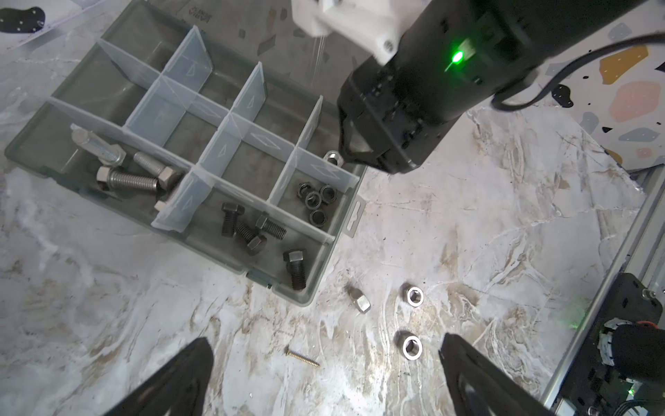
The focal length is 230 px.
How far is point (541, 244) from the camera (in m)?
0.330
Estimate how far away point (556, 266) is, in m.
0.327
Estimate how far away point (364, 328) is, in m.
0.272
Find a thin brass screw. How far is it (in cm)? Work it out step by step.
Pixel: (289, 353)
Edges: (285, 350), (317, 367)
Apparent size = sqrt((317 - 285)^2 + (367 - 350)^2) = 36 px
Actual size: about 3.9 cm
Distance = focal length * actual size / apparent size = 230 * 3.9 / 36 = 24.9 cm
